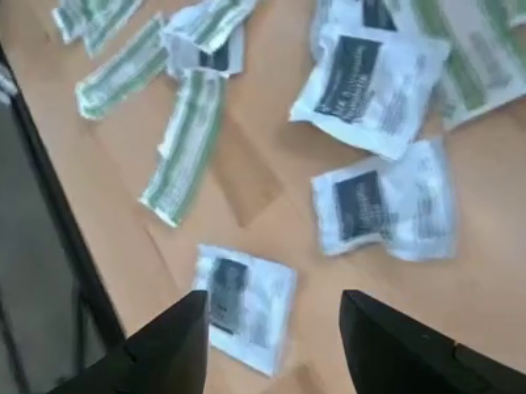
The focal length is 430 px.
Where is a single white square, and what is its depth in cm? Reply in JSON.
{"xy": [244, 308], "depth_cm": 20.7}
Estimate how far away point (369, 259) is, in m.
0.176
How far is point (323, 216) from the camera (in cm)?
18.7
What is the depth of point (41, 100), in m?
0.332
